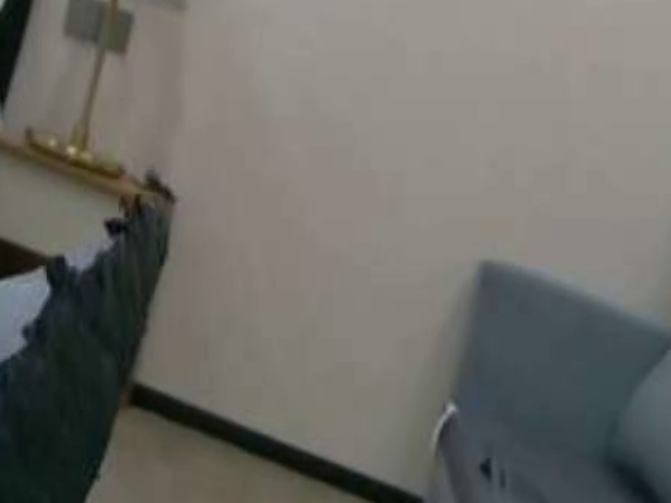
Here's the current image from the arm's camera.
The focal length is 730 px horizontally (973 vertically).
Prompt: How far off is the point at <239, 479> from whoever took this picture? A rough figure will do.
Response: 1.8 m

Prompt: What is the distance between the camera and the point at <213, 135>? A rough figure will do.
Response: 2.0 m

Prompt: dist the point at <6, 153> to the point at <667, 313>? A rough figure will do.
Response: 1.7 m

Prompt: What's the camera's distance to the point at <391, 236>? A rough figure will do.
Response: 2.0 m

